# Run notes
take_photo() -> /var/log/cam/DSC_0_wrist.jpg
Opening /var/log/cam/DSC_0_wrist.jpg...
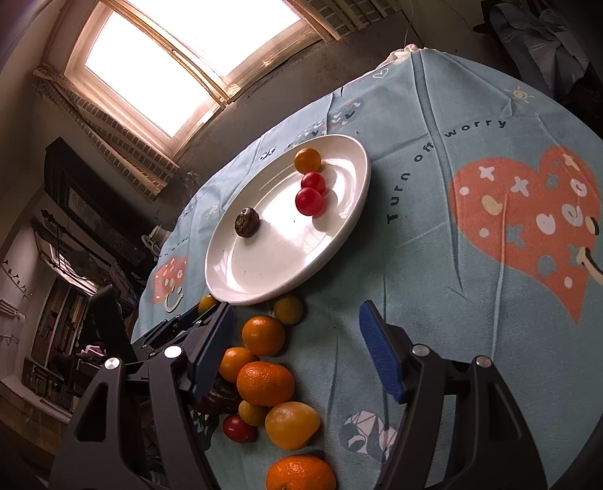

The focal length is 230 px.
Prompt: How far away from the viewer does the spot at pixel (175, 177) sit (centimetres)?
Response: 123.1

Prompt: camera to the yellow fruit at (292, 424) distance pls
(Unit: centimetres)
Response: 11.8

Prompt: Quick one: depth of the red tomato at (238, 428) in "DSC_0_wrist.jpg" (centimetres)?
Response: 14.5

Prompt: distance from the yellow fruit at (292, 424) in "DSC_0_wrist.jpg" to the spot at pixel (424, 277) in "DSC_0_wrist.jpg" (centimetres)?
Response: 13.3

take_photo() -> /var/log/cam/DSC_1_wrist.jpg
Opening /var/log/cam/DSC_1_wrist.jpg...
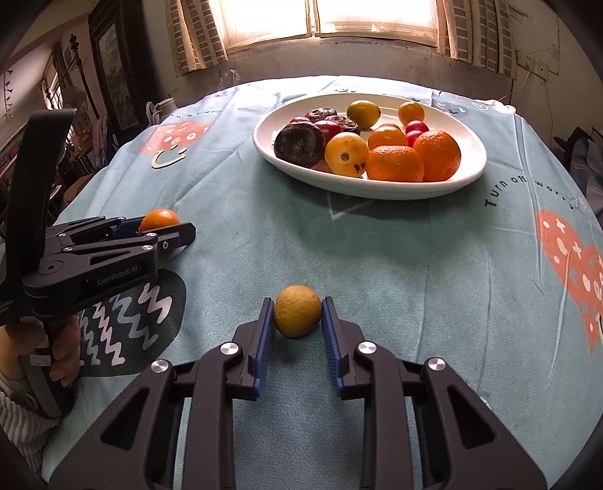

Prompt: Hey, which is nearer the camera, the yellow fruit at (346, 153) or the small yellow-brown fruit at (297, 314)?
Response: small yellow-brown fruit

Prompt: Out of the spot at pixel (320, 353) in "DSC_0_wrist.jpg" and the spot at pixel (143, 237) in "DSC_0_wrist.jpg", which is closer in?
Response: spot at pixel (320, 353) in "DSC_0_wrist.jpg"

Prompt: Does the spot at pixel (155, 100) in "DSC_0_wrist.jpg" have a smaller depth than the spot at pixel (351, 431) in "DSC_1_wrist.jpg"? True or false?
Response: false

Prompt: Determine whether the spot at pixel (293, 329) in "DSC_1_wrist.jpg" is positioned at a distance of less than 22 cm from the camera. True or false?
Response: true

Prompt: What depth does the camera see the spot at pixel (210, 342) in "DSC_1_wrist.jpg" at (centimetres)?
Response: 12.1

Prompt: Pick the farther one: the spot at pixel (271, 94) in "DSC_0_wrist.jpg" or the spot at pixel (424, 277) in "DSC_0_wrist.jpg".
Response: spot at pixel (271, 94) in "DSC_0_wrist.jpg"

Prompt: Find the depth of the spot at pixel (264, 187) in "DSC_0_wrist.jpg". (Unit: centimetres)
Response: 36.6

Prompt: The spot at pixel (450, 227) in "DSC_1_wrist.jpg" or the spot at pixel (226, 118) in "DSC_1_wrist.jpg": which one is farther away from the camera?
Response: spot at pixel (226, 118) in "DSC_1_wrist.jpg"

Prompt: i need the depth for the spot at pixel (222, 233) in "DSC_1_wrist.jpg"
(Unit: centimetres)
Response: 17.7

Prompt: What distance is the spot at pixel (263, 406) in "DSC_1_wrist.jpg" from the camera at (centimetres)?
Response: 9.5

